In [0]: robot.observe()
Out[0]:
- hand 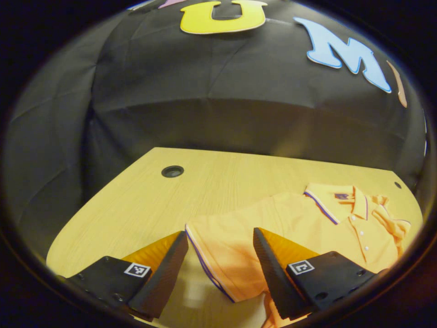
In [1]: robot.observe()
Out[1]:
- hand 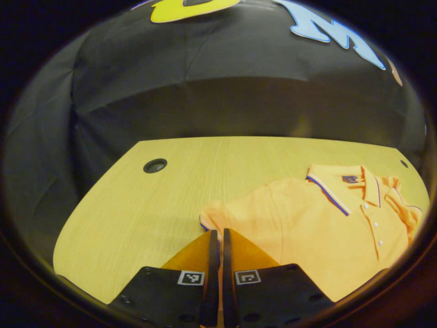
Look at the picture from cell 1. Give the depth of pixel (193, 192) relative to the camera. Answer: It's 22.2 centimeters away.
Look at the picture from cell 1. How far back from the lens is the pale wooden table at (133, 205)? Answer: Estimated at 20.0 centimeters.
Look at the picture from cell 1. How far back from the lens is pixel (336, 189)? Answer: It's about 18.5 centimeters away.
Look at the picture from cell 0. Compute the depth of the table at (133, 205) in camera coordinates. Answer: Close to 22.9 centimeters.
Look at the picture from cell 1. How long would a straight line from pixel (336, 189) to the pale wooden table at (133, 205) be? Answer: Straight line: 34.4 centimeters.
